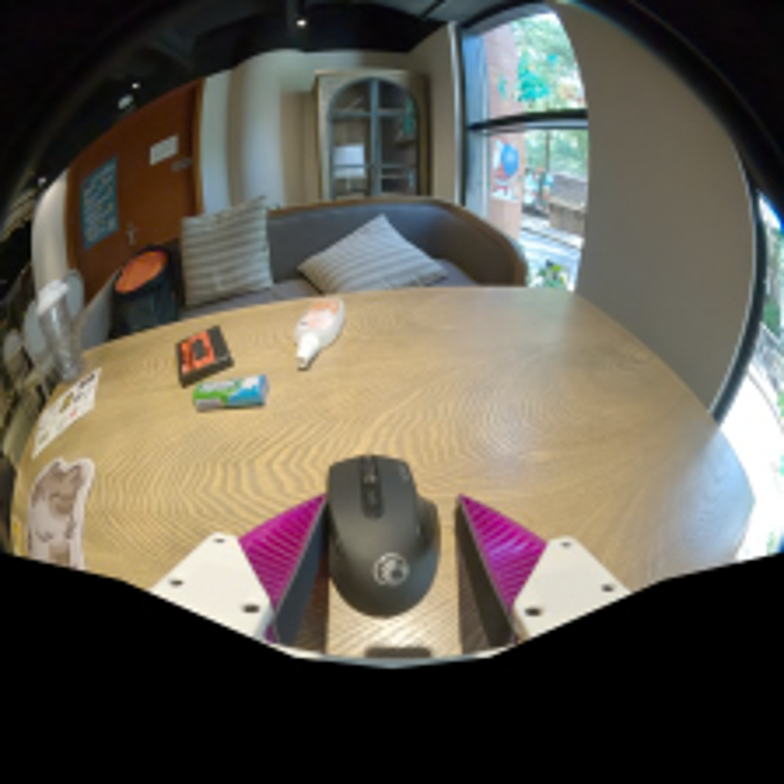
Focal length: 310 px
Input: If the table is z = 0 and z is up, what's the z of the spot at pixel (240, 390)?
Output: 1.9 centimetres
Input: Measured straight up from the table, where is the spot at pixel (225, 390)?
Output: 1.9 centimetres
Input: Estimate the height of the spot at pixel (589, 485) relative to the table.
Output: 0.0 centimetres
